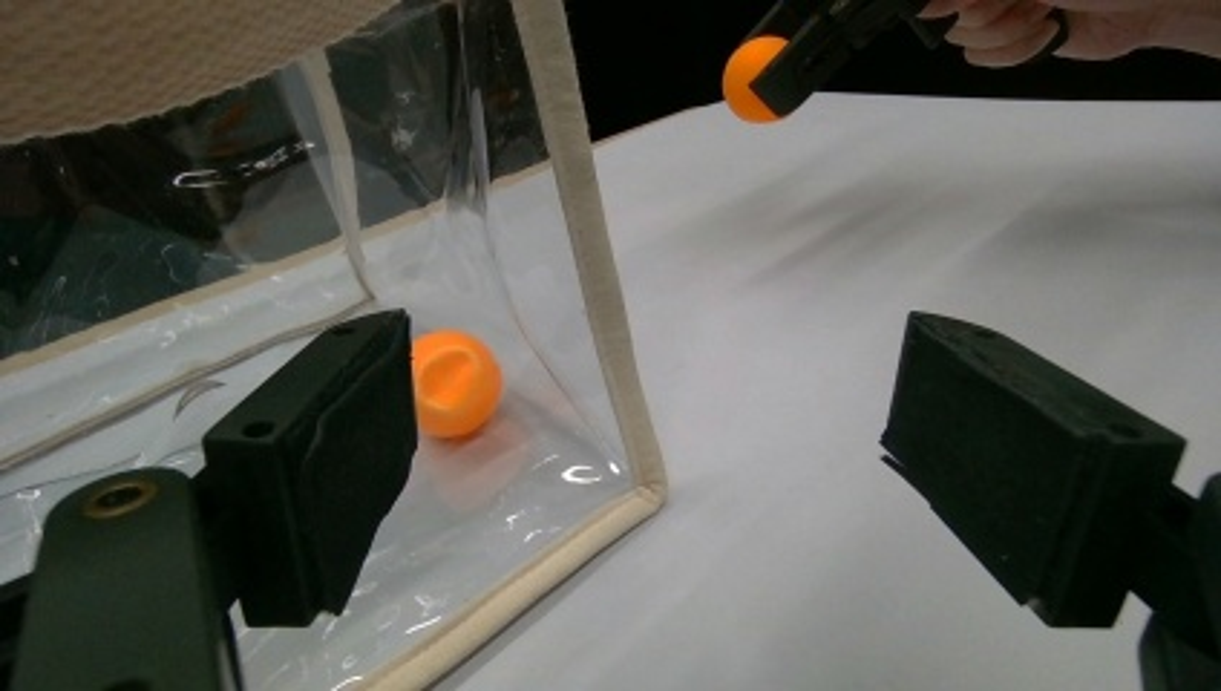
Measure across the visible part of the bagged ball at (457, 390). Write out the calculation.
Actual size ≈ 4.2 cm
Opposite edges: (457, 329), (457, 441)
Size in the image = 441 − 329 = 112 px
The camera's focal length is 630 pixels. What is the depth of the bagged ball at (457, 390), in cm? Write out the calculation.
Depth = focal length × actual size ÷ size in the image = 630 × 4.2 ÷ 112 = 23.6 cm
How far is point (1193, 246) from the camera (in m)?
0.30
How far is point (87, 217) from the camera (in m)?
0.36
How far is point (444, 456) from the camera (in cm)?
23.7
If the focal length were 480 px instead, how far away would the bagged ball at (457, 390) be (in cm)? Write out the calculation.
Depth = focal length × actual size ÷ size in the image = 480 × 4.2 ÷ 112 = 18.0 cm
